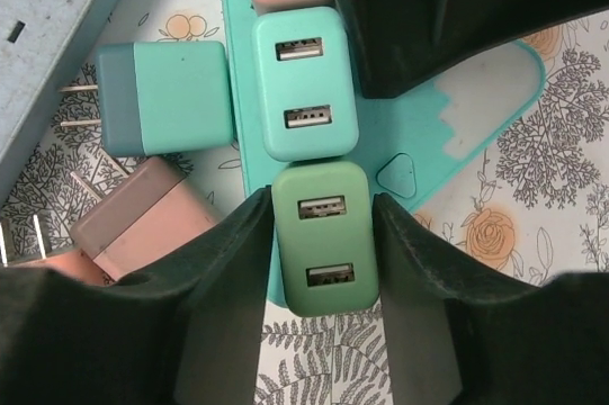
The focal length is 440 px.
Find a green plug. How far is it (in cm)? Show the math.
Location: (323, 236)
Edges: (317, 163), (332, 313)
Span in the image = sqrt((332 - 317)^2 + (313 - 163)^2) = 151 px
Real span ≈ 4.0 cm
Depth = focal length * real span / span in the image = 440 * 4.0 / 151 = 11.7 cm
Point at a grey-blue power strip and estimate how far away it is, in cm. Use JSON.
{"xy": [33, 11], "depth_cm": 15.0}
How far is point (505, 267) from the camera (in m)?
0.214
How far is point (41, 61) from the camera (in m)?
0.150
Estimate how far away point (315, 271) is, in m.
0.117
